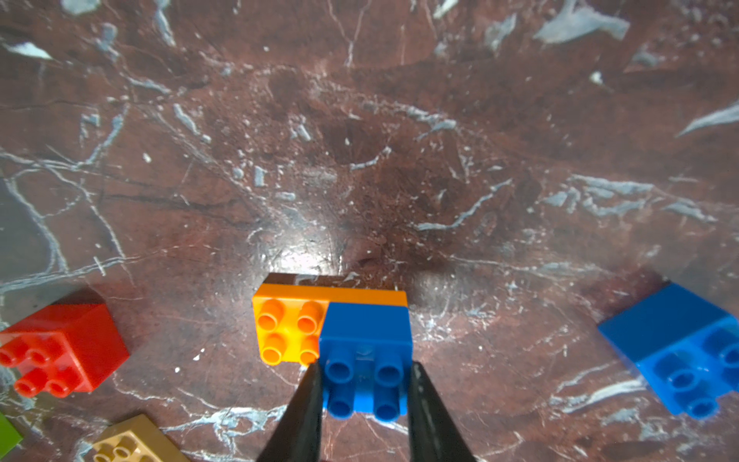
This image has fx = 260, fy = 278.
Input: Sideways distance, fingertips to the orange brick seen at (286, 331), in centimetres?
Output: 3.3 cm to the left, more or less.
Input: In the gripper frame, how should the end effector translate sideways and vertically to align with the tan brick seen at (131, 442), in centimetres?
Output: It's 13.0 cm to the left and 7.7 cm down in the gripper's frame.
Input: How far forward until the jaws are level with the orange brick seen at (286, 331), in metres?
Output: 0.016 m more.
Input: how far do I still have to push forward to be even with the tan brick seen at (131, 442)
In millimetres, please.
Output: 16 mm ahead.
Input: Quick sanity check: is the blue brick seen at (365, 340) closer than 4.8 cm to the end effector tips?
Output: yes
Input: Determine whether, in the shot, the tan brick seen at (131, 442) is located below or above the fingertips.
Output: In the shot, the tan brick seen at (131, 442) is below the fingertips.
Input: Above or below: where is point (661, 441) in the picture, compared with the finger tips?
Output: Point (661, 441) appears below the finger tips in the picture.
